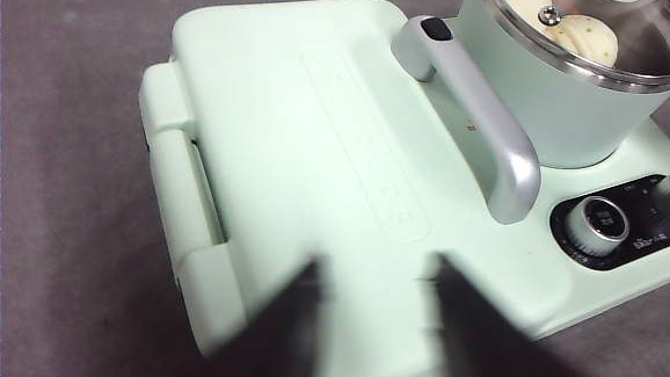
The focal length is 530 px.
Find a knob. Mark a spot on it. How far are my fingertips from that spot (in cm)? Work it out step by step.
Where the fingertips would meet: at (383, 269), depth ≈ 12.3 cm
Knob: at (596, 223), depth ≈ 32.3 cm
Ahead = object depth - fingertip depth = 32.3 - 12.3 = 20.0 cm
Right of the fingertips ≈ 13.2 cm
Down from the fingertips ≈ 1.9 cm
Distance = √(ahead² + right² + down²) = √(20.0² + 13.2² + 1.9²) = 24.0 cm
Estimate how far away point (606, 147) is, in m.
0.365
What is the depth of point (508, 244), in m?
0.281
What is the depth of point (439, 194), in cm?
29.0
